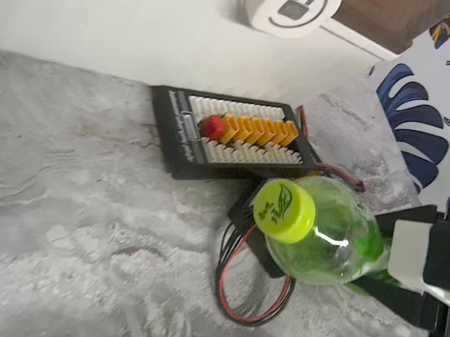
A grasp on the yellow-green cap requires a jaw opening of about 4 cm.
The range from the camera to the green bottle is 23 cm.
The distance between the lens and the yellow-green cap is 23 cm.
